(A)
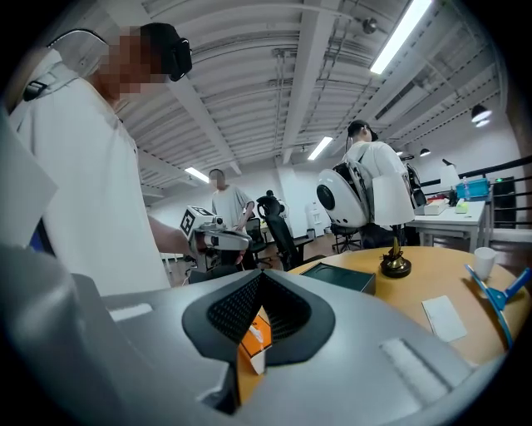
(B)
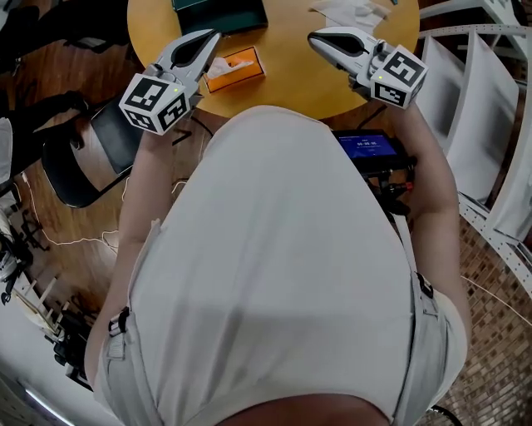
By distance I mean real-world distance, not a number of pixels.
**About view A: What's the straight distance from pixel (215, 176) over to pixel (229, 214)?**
about 21.6 in

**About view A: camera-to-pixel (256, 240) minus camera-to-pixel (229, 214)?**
about 41.8 in

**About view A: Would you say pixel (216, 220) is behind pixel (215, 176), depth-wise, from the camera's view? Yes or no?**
no

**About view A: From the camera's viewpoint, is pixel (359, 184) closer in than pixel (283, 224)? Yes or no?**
yes

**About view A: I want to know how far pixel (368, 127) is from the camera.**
about 30.4 in

